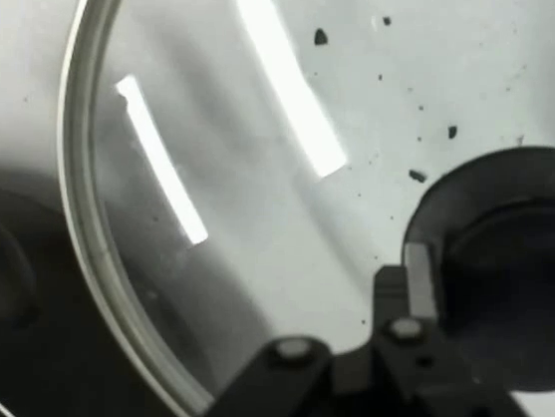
Tell me how much more distant the lid at (539, 88) is than the spot at (417, 337). [mm]
Around 124 mm.
Next, the distance between the black knob at (544, 292) and the spot at (180, 191). [mm]
Around 209 mm.
So which is further, the spot at (424, 73) or the black knob at (544, 292)?
The spot at (424, 73).
Estimate the distance that separates the spot at (282, 249) and the lid at (539, 88). [mm]
Around 131 mm.
Would you say the spot at (547, 326) or the spot at (282, 249) is farther from the camera?
The spot at (282, 249).
closer one? the spot at (422, 103) / the spot at (180, 191)
The spot at (422, 103).
Between the spot at (248, 32) and the spot at (547, 326), what's the distance (mm)?
Around 176 mm.
